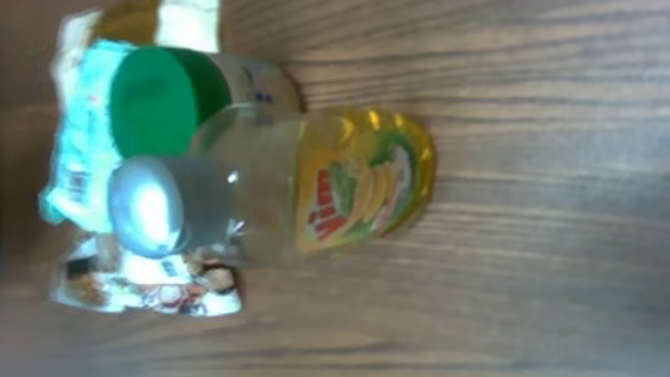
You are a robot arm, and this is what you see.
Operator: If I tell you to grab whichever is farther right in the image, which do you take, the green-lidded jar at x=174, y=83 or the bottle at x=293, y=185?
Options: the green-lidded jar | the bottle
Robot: the bottle
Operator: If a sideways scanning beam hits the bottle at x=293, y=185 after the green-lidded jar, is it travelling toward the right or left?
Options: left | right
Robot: right
